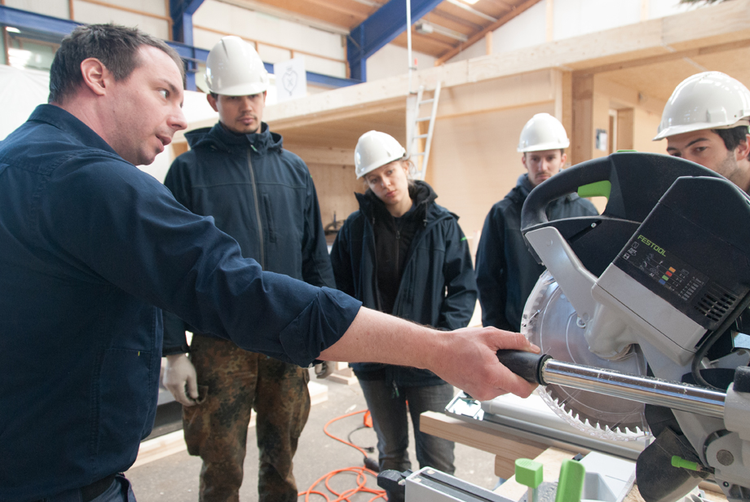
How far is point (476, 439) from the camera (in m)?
1.298
